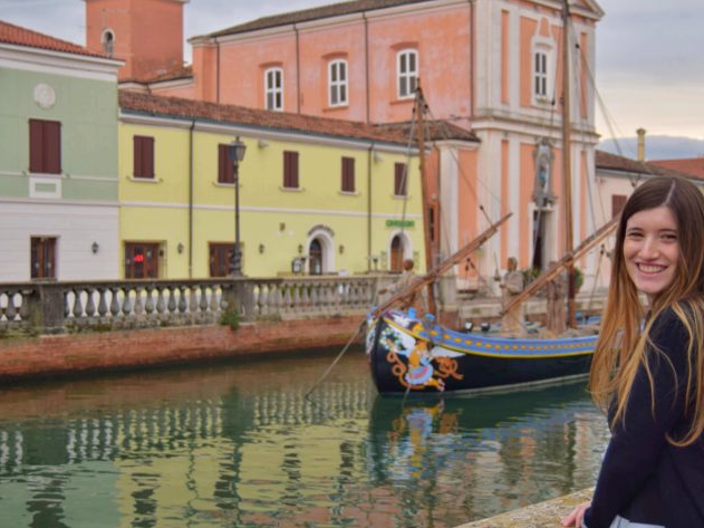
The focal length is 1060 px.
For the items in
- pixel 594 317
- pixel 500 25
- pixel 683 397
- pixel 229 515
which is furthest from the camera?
pixel 500 25

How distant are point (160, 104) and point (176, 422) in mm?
15258

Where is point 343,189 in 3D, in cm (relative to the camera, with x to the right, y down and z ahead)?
(-30, -256, 3656)

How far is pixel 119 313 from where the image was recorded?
79.2 feet

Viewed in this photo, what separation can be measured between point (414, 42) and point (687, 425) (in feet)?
136

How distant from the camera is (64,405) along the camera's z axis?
19.8m

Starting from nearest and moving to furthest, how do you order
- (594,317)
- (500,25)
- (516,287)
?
(516,287)
(594,317)
(500,25)

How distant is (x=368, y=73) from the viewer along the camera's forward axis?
44.1 meters

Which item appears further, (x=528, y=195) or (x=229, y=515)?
(x=528, y=195)

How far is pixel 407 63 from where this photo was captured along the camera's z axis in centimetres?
4314

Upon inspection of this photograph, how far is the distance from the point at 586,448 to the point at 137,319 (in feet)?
37.3

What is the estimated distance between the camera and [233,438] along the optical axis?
17434mm

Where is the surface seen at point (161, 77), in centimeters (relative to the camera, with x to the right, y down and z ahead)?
(-861, -844, 4895)

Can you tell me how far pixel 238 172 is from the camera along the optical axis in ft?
98.1

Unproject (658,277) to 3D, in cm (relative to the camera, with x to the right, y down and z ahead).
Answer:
(81, 4, 276)

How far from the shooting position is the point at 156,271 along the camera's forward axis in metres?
31.2

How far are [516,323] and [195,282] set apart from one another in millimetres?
8064

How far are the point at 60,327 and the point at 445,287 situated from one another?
1360 cm

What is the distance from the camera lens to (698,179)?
54179 millimetres

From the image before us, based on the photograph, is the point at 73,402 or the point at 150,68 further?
the point at 150,68

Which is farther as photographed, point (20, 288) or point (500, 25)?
point (500, 25)

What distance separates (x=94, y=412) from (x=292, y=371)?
6.98 meters

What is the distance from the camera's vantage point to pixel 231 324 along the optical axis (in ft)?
86.5
